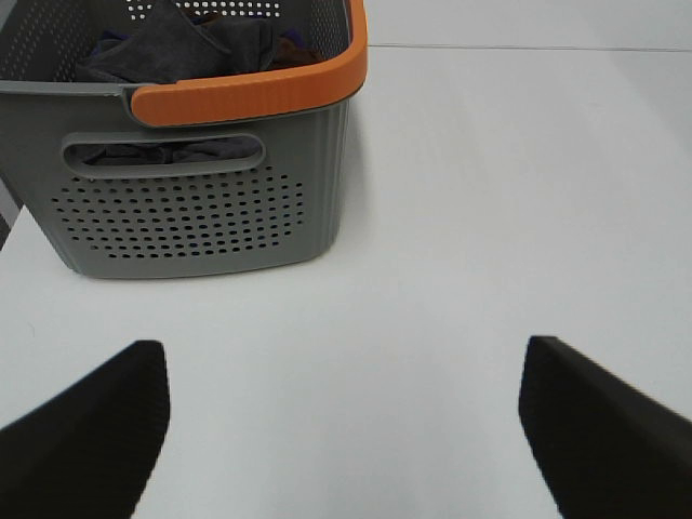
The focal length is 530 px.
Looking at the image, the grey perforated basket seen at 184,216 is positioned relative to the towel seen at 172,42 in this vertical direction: down.
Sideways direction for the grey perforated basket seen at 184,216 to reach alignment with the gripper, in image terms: right.
